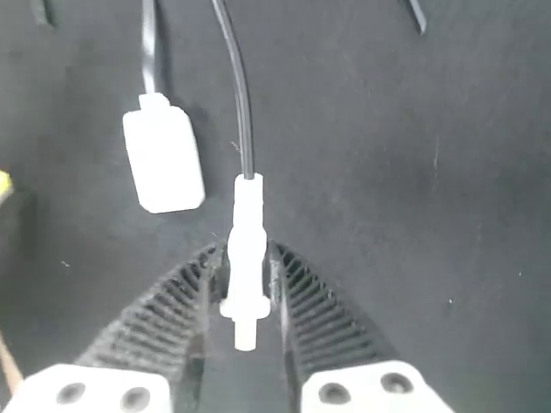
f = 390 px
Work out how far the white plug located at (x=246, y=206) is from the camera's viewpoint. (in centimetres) 12.8 centimetres
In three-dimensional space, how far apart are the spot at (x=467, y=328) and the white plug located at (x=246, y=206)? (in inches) 7.1 inches
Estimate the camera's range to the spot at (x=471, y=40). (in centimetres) 20.5 centimetres
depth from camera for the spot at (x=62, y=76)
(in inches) 8.4 inches
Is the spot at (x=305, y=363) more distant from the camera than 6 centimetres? yep
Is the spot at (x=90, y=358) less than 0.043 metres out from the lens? nope
